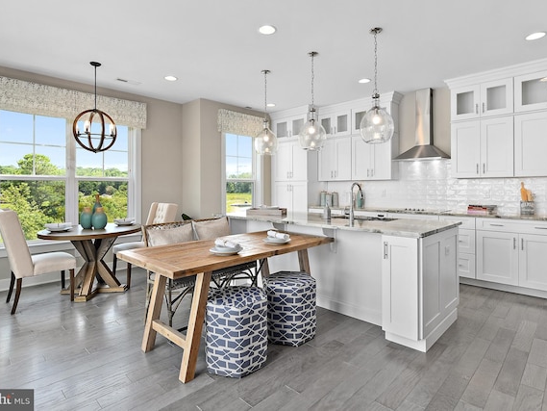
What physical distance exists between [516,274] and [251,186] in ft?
14.1

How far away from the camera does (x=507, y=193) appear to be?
4479 millimetres

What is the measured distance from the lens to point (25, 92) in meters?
4.26

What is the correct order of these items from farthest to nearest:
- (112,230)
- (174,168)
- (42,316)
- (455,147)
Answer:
(174,168)
(455,147)
(112,230)
(42,316)

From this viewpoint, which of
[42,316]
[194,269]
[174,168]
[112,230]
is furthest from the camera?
[174,168]

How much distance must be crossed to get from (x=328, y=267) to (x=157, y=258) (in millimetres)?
1718

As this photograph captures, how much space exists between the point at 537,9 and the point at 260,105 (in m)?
4.05

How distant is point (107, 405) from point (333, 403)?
4.21 ft

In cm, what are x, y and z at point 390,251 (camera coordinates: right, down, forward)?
(93, 36, 272)

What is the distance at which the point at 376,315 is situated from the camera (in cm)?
307

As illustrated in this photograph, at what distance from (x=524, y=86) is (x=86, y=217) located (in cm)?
548

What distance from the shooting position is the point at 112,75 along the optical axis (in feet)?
14.7

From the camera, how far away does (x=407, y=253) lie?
2.60 meters

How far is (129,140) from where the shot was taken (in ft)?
17.7

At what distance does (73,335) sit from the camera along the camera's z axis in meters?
2.87

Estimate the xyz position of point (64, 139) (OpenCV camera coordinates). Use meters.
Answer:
(-2.84, -0.90, 4.70)

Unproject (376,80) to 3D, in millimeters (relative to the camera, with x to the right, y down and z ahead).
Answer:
(1385, -1682, 4627)

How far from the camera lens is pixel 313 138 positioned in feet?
12.0

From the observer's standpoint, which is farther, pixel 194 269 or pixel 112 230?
pixel 112 230

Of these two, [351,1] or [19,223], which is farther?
[19,223]

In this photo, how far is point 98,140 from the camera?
4885 millimetres

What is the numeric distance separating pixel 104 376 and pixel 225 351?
32.1 inches
